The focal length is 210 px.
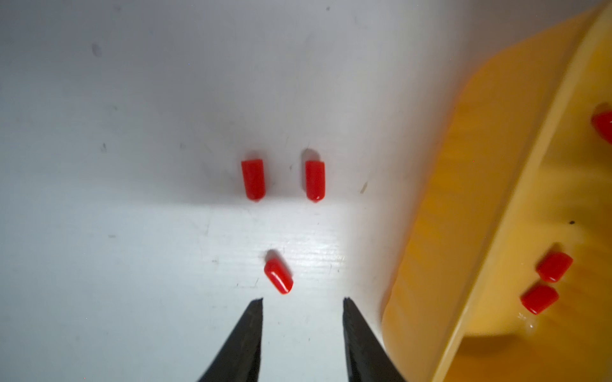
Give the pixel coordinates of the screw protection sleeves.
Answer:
(279,276)

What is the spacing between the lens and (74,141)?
0.119m

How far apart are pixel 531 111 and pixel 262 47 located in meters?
0.125

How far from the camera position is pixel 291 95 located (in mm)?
126

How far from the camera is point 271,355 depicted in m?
0.167

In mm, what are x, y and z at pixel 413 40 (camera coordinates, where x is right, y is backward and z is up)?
(64, -125, 80)

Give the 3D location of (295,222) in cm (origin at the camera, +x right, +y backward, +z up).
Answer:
(-0.5, -14.4, -2.2)

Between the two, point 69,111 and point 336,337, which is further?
point 336,337

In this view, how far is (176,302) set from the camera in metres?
0.148

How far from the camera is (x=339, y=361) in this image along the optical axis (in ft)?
0.574

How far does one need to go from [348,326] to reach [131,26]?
0.168 m

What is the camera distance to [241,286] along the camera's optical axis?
0.493ft

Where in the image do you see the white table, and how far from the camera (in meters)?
(132, 265), 0.139 meters

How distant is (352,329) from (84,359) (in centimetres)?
19.9

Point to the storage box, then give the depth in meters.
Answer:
[463, 198], 0.109 meters

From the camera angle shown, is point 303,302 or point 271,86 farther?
point 303,302

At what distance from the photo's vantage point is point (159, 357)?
157mm

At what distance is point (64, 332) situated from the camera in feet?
0.474

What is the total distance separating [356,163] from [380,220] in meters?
0.042

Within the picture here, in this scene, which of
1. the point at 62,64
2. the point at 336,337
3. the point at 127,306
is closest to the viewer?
the point at 62,64
